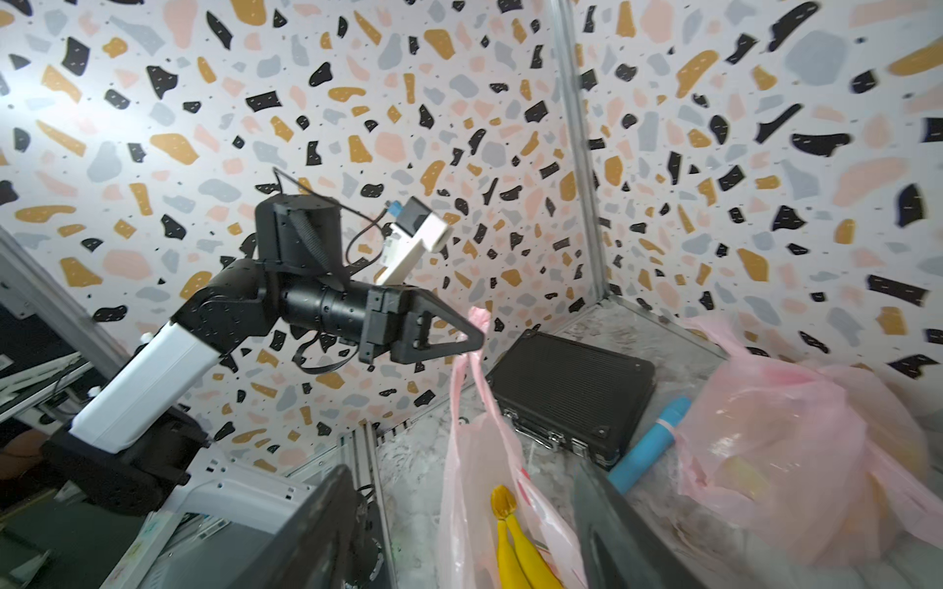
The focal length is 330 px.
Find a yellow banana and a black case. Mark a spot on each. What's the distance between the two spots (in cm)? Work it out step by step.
Yellow banana: pixel (521, 543), depth: about 49.9 cm
Black case: pixel (570, 388), depth: about 63.8 cm
Offset in the image plane: about 21.7 cm
Depth offset = 63.8 - 49.9 = 13.9 cm
Distance = sqrt(offset in the image plane^2 + depth offset^2) = sqrt(21.7^2 + 13.9^2) = 25.8 cm
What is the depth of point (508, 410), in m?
0.670
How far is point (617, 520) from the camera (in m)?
0.071
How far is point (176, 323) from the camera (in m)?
0.313
